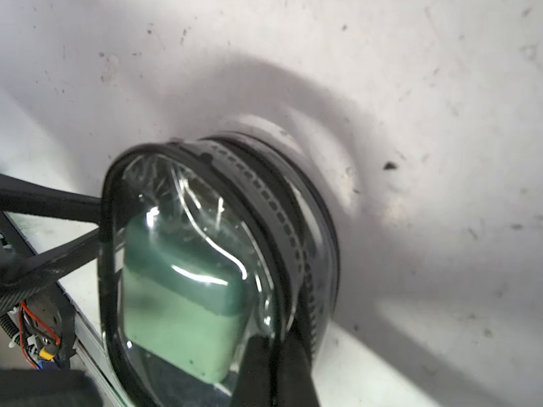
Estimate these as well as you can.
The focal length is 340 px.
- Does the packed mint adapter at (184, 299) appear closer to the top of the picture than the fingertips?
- Yes.
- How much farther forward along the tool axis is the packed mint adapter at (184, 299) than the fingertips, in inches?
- The packed mint adapter at (184, 299): 0.3 inches.
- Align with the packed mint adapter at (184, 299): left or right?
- Left.
